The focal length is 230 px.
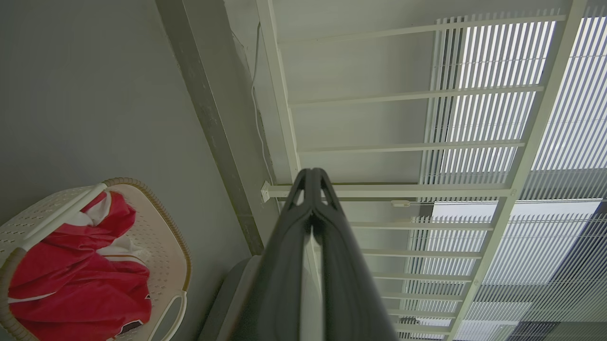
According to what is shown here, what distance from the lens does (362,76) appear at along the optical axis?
946 millimetres

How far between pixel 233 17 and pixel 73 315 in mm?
889

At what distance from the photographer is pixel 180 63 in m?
0.639

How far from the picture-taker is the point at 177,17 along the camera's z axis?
1.902ft

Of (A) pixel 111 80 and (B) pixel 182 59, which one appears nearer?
(A) pixel 111 80

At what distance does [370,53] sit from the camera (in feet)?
2.937

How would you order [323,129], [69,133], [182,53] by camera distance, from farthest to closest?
[323,129]
[182,53]
[69,133]

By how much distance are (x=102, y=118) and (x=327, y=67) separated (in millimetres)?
774

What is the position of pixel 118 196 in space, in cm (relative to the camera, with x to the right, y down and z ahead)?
(-30.7, 5.8, 38.0)

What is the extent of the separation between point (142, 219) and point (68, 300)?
0.153m

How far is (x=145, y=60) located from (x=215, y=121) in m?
0.239

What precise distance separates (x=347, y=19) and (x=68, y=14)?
0.755 meters

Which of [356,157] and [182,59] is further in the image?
[356,157]

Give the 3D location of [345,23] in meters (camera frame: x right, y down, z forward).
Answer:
(0.156, -0.500, 0.824)

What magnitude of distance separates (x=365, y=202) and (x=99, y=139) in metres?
1.099

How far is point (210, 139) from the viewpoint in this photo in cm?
75.8

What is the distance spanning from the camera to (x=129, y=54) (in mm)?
491

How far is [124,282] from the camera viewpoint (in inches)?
16.16

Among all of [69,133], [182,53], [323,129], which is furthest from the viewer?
[323,129]

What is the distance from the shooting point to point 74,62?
385 mm

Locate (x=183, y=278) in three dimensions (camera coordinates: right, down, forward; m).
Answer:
(-0.243, 0.239, 0.468)

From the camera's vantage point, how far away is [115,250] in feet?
1.398

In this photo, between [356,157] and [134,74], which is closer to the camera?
[134,74]
